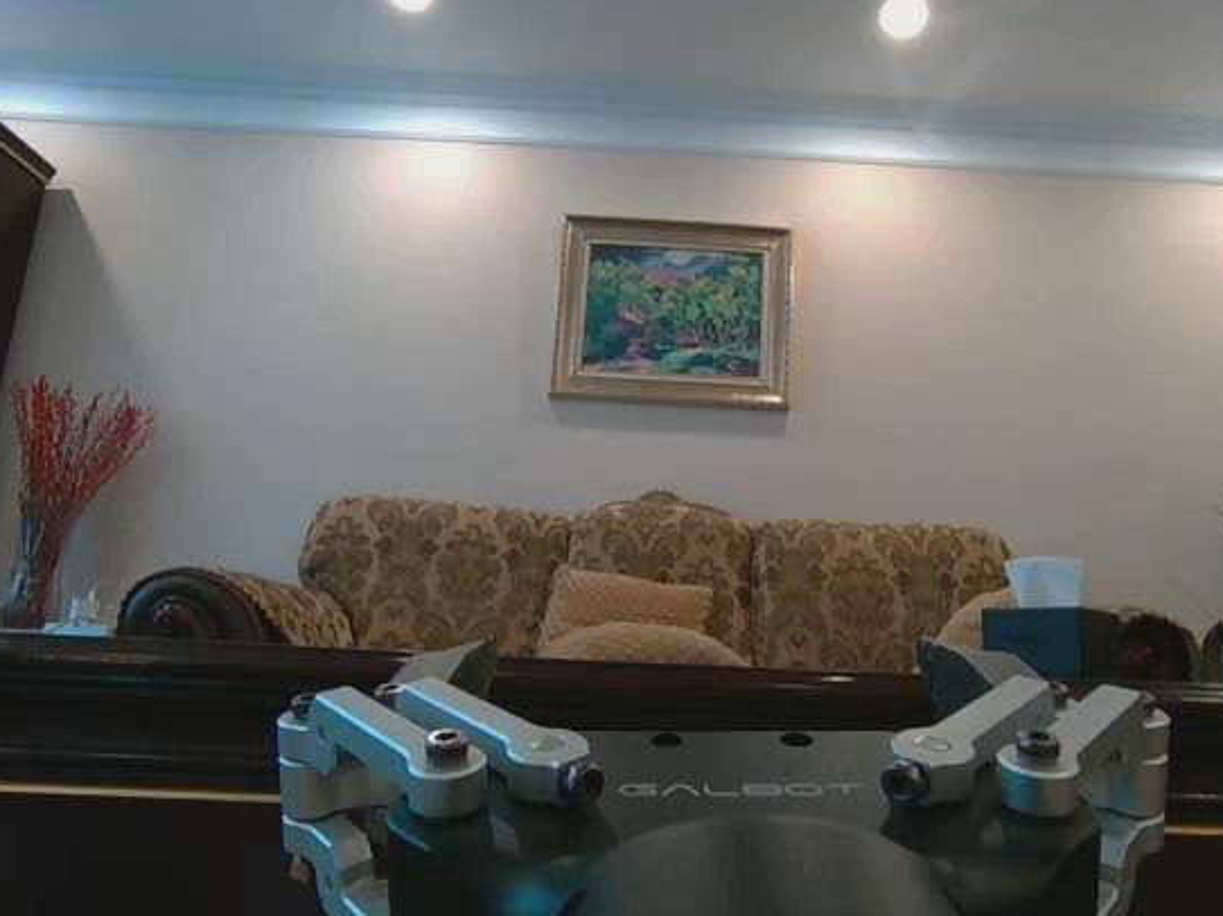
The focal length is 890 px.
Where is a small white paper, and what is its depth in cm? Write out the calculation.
Position in the image: (1045, 580)
Edges: (1009, 583), (1081, 583)
Span in the image = 1081 - 1009 = 72 px
Physical span ≈ 8.4 cm
Distance from the camera = focal length * physical span / span in the image = 890 * 8.4 / 72 = 103.8 cm
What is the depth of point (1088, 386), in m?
2.940
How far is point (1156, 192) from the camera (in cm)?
314.7
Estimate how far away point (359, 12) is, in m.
2.816
